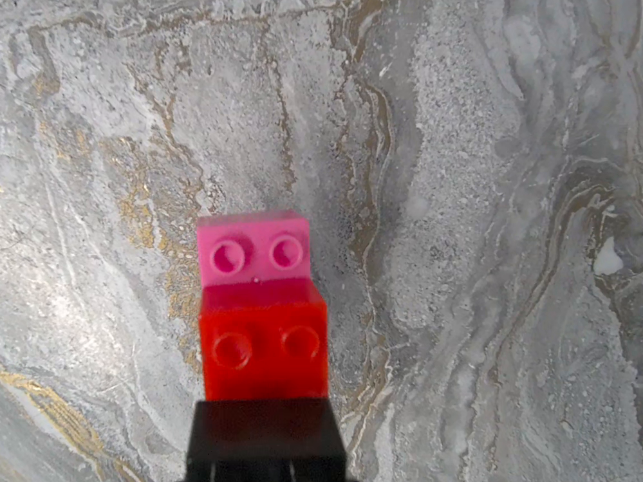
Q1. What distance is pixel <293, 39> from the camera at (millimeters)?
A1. 207 mm.

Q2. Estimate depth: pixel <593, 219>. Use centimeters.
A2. 27.8 cm.

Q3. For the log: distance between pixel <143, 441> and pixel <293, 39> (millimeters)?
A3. 207 mm.

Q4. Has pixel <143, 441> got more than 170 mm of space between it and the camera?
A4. Yes.

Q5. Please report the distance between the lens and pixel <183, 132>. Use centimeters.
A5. 19.9 cm.

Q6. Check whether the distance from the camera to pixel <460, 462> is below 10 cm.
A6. No.

